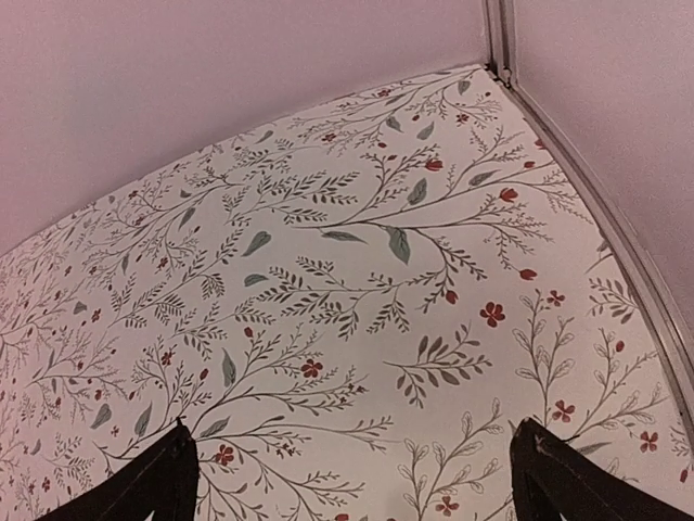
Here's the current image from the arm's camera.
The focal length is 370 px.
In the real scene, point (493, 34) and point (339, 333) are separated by 0.404 m, point to point.
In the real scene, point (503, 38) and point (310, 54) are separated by 0.244 m, point to point.
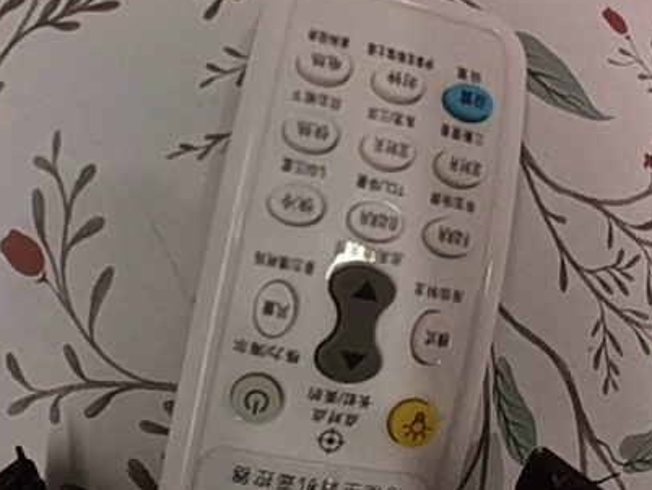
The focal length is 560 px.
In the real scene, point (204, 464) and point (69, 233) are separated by 0.051 m, point to point.
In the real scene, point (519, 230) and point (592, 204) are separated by 0.021 m, point to point.
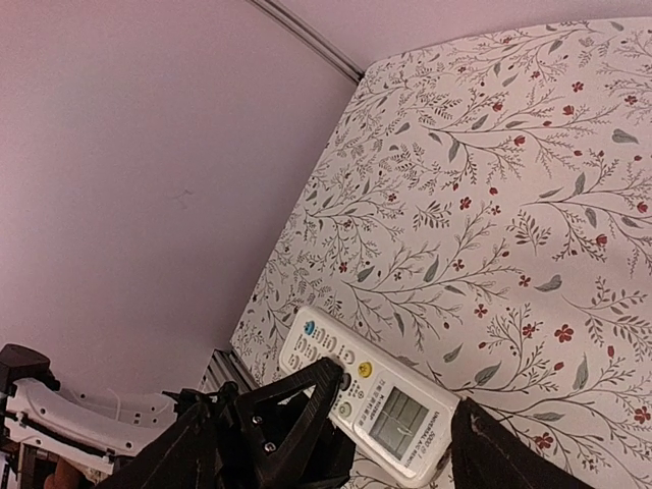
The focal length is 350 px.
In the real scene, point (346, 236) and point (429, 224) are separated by 0.152 m, point to point.
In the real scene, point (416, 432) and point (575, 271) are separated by 0.236 m, point to point.
